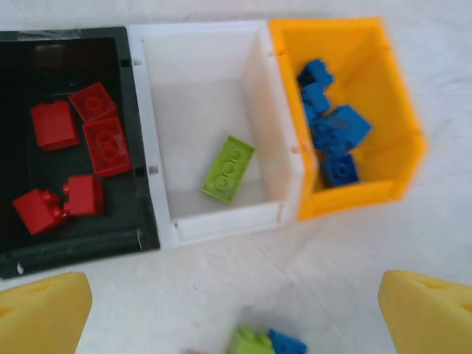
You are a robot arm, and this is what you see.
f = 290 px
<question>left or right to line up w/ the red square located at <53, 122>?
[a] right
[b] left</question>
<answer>[b]</answer>
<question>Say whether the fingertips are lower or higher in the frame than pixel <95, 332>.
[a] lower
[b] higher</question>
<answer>[b]</answer>
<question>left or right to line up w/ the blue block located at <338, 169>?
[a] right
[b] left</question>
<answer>[a]</answer>
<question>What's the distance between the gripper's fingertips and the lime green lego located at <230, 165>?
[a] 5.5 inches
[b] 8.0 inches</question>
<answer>[b]</answer>
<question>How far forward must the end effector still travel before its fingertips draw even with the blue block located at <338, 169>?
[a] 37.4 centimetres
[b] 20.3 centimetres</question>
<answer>[b]</answer>
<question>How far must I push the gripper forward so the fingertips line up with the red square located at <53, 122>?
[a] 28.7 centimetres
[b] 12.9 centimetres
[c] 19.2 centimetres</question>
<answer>[c]</answer>
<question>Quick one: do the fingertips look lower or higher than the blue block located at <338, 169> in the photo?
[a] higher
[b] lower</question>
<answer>[b]</answer>
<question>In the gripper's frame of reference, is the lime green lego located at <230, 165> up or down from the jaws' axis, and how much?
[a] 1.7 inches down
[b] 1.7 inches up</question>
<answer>[a]</answer>
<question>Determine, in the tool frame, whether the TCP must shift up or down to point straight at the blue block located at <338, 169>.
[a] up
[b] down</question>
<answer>[b]</answer>
